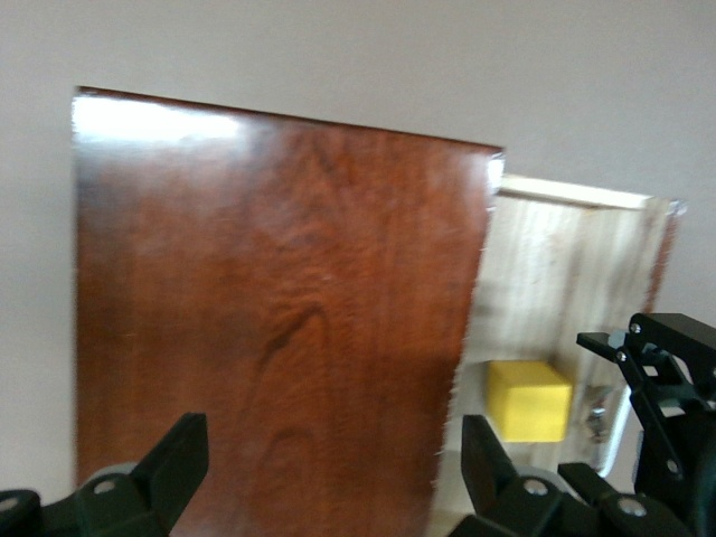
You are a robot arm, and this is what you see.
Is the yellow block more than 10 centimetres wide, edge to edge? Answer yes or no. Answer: No.
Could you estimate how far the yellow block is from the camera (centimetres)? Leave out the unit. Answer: 33.3
